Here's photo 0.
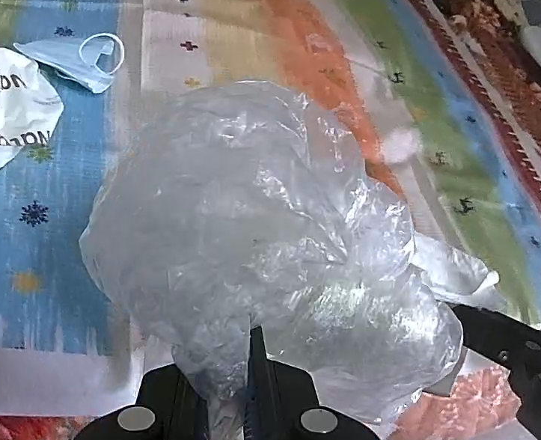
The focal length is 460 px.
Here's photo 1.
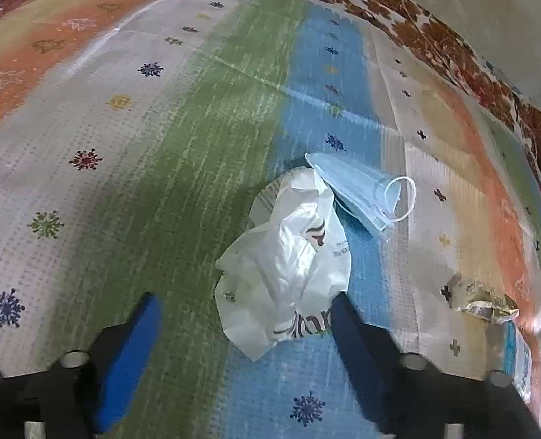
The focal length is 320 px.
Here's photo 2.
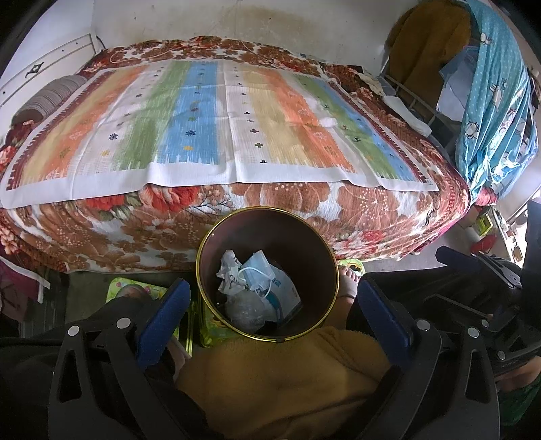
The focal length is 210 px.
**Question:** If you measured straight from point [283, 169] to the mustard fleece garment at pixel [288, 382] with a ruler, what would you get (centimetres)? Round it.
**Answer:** The distance separating point [283, 169] and the mustard fleece garment at pixel [288, 382] is roughly 38 cm.

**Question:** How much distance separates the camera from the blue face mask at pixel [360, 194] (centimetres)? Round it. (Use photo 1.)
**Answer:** The z-distance from the camera to the blue face mask at pixel [360, 194] is 24 cm.

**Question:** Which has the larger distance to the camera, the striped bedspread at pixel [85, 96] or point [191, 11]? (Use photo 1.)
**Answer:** In terms of distance to the camera, between the striped bedspread at pixel [85, 96] and point [191, 11] the larger belongs to point [191, 11].

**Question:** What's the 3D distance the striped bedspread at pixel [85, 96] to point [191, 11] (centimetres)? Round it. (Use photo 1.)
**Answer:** The Euclidean distance from the striped bedspread at pixel [85, 96] to point [191, 11] measures 24 cm.

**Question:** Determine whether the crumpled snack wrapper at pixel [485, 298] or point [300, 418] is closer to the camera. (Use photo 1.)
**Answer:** Of the crumpled snack wrapper at pixel [485, 298] and point [300, 418], the camera is closer to point [300, 418].

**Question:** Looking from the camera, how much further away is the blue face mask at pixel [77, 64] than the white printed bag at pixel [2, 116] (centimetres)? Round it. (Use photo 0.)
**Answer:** Relative to the camera, the blue face mask at pixel [77, 64] is deeper than the white printed bag at pixel [2, 116] by 8 cm.

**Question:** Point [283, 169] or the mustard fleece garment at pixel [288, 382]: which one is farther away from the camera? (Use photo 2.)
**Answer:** Of point [283, 169] and the mustard fleece garment at pixel [288, 382], the camera is farther from point [283, 169].

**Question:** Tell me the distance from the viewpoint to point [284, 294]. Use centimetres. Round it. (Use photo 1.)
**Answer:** Seen from the camera, point [284, 294] lies at a depth of 16 cm.

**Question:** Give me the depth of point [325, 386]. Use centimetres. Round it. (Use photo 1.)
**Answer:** The distance from the camera to point [325, 386] is 18 cm.

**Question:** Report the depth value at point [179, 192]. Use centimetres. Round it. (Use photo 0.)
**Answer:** The depth of point [179, 192] is 11 cm.

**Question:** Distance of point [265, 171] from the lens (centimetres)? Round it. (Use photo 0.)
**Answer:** Point [265, 171] lies at roughly 12 cm from the camera.

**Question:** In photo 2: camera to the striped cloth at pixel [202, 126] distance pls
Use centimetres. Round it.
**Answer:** Measured from the camera, the striped cloth at pixel [202, 126] is 42 cm away.

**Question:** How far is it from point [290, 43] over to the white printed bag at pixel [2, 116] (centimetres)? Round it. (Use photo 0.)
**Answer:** In the real scene, point [290, 43] and the white printed bag at pixel [2, 116] are separated by 40 cm, point to point.

